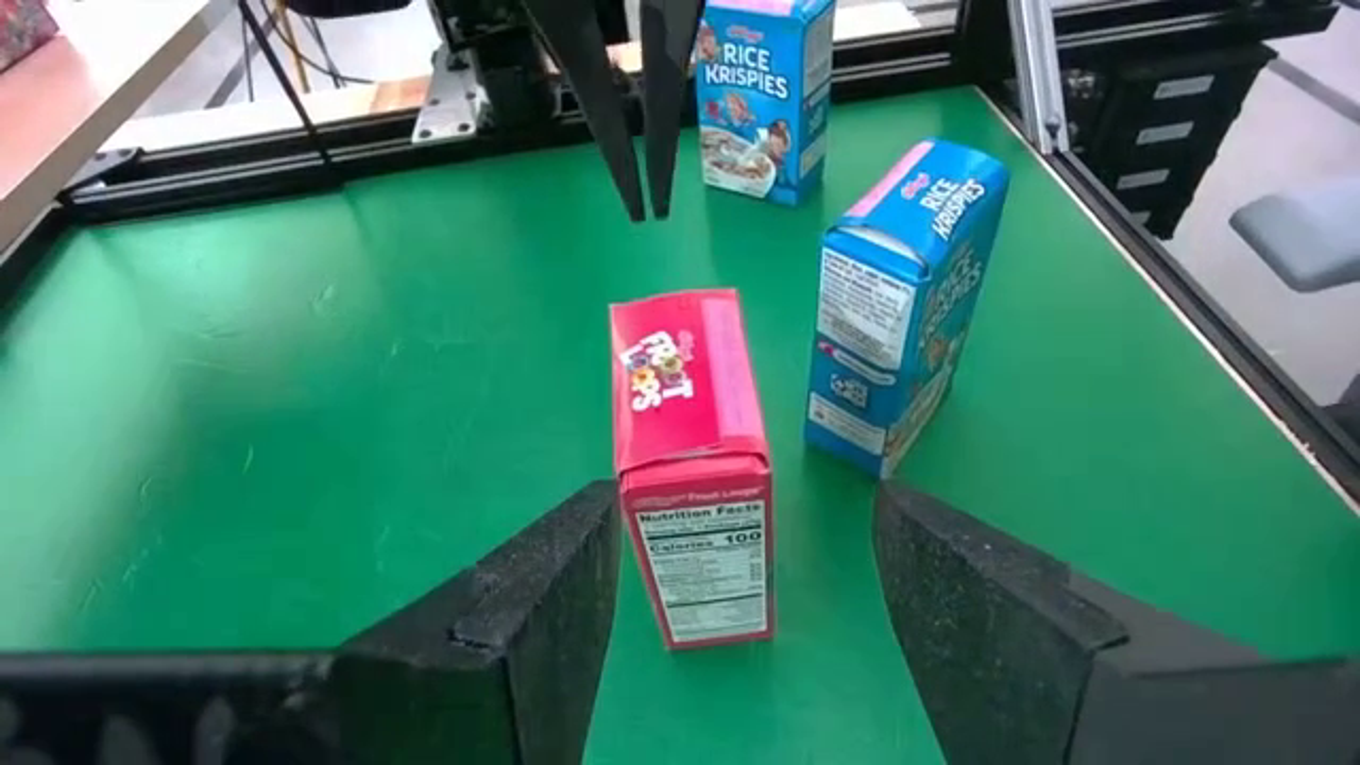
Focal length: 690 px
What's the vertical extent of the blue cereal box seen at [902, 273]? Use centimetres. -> approximately 12.8 cm
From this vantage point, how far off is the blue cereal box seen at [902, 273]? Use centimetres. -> approximately 22.2 cm
